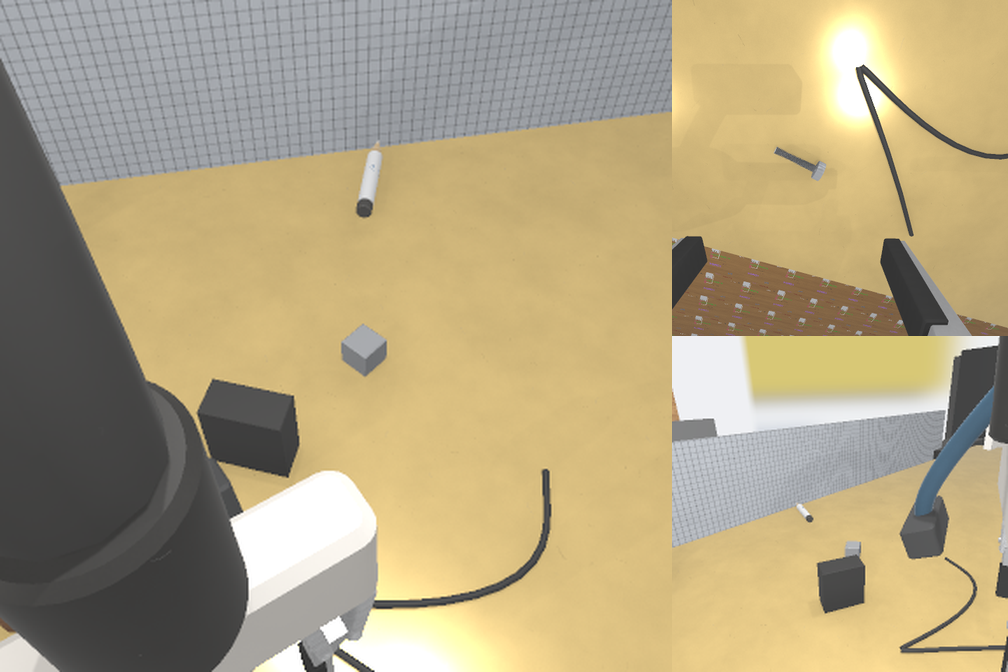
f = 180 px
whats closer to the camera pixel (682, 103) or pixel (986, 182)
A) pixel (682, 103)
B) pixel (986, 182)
A
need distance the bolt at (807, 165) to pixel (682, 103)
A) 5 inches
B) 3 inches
A
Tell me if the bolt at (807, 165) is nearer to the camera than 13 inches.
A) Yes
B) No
A
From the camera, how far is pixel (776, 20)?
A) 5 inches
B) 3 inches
A
